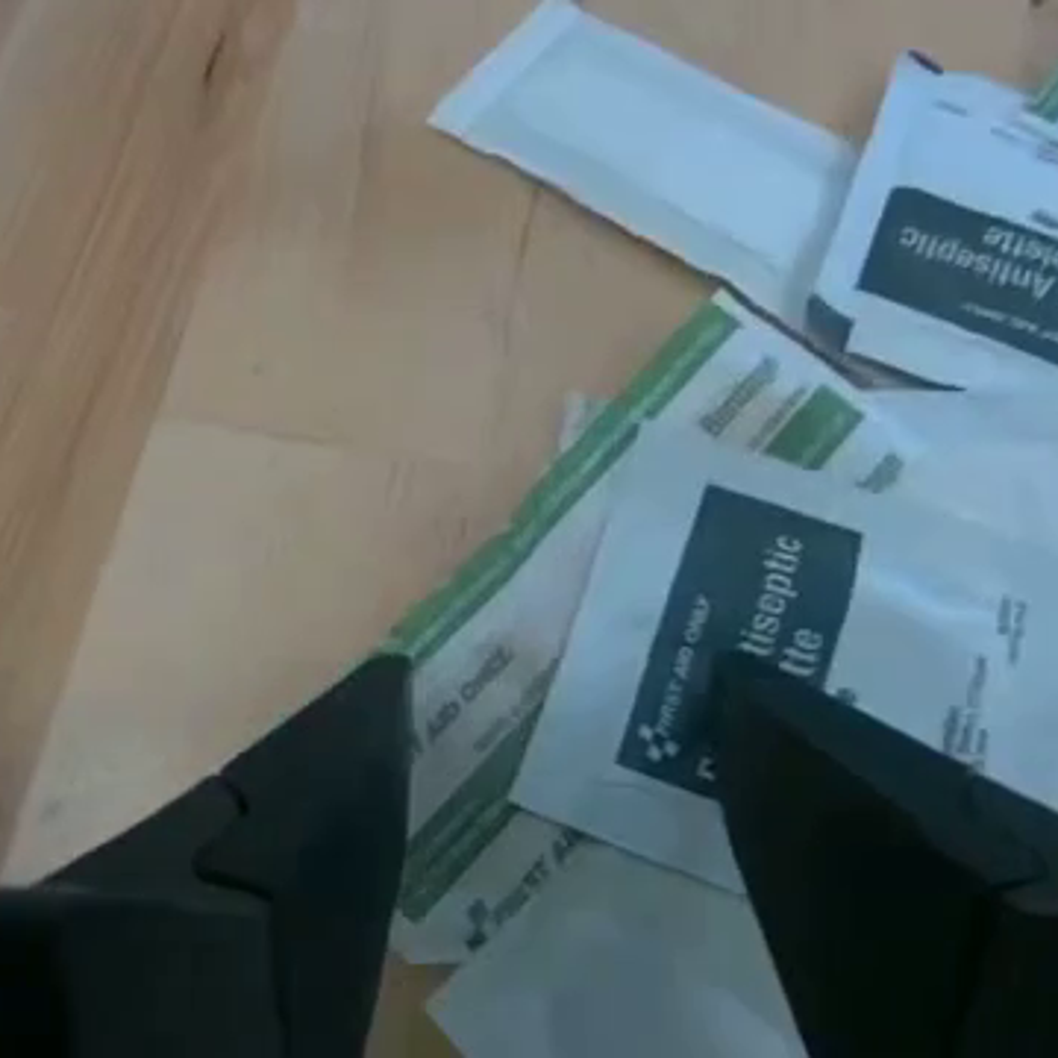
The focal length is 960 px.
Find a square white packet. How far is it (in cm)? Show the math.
Position in the image: (697, 166)
Endpoints: (494, 53), (826, 237)
Apparent size = sqrt((826 - 494)^2 + (237 - 53)^2) = 380 px
True size ≈ 6.0 cm
Distance = focal length * true size / apparent size = 960 * 6.0 / 380 = 15.2 cm
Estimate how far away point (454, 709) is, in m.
0.114
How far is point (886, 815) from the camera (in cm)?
6.9
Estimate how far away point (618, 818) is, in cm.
10.8
